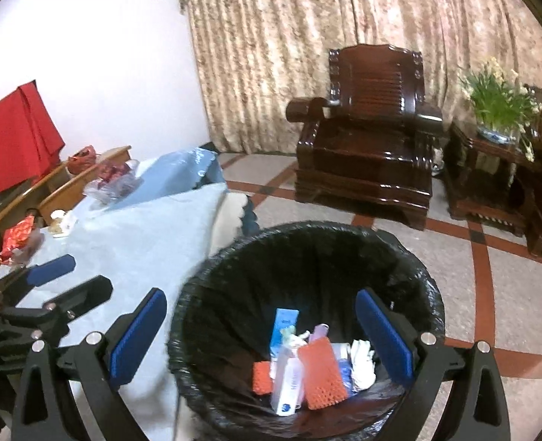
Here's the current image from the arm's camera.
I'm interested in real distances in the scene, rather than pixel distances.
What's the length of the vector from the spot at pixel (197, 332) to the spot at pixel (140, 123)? 2.18 metres
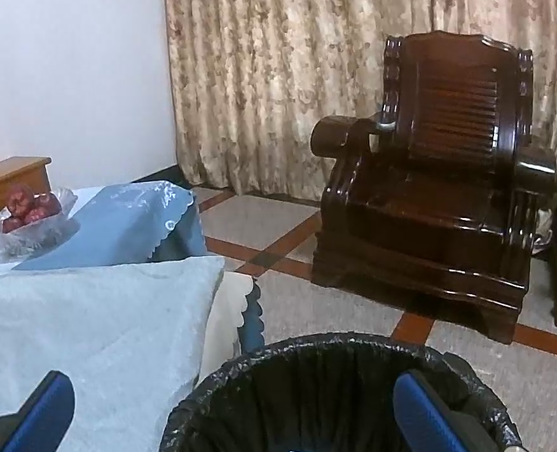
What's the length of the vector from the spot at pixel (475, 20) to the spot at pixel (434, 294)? 1.29 metres
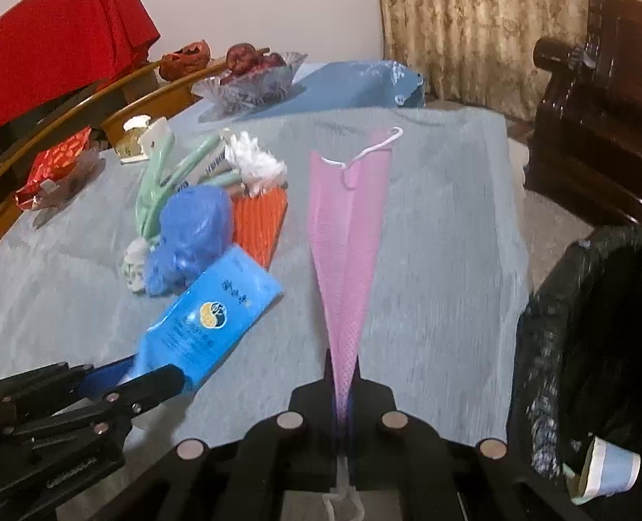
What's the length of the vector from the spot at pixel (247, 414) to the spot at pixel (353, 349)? 0.10 metres
